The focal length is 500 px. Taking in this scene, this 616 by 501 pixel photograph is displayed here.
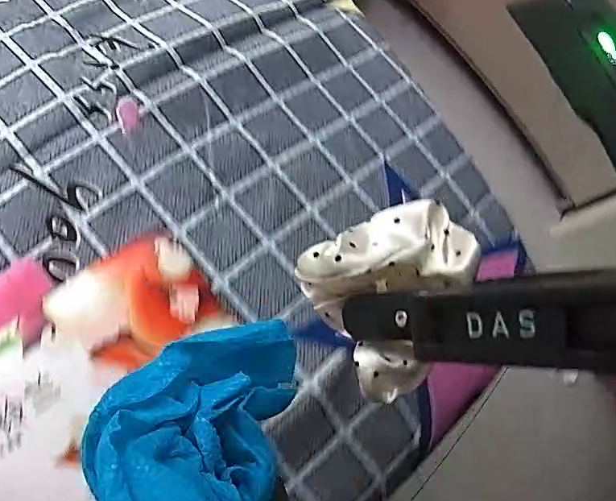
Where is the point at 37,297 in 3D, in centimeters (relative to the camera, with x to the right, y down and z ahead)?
(-12.2, 1.8, 20.0)

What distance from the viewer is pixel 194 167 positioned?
1.004 ft

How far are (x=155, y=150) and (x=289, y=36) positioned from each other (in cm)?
16.3

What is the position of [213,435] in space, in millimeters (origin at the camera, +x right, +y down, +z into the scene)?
(-19, 37, 94)

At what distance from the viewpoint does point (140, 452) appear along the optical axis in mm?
83

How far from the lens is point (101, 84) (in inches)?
11.68

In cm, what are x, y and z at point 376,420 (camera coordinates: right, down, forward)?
(4.5, 10.2, 29.2)

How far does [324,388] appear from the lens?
0.286m

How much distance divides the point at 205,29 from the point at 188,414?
0.328 metres

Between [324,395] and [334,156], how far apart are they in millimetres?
171

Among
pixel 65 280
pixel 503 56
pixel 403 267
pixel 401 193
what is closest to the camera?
pixel 403 267

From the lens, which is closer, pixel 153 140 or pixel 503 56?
pixel 153 140

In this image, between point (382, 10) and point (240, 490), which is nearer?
point (240, 490)

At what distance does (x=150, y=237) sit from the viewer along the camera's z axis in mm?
213

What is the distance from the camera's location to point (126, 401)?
92 mm

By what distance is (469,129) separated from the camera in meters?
1.362

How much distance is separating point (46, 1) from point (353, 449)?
381 millimetres

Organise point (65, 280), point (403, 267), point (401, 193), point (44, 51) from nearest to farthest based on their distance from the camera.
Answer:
point (403, 267) < point (65, 280) < point (44, 51) < point (401, 193)

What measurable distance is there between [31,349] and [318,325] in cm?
17.4

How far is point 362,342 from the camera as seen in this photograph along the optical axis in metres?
0.205

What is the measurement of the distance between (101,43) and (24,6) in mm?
72

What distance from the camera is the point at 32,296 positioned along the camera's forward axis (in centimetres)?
19.9

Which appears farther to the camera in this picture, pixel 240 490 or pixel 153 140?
pixel 153 140
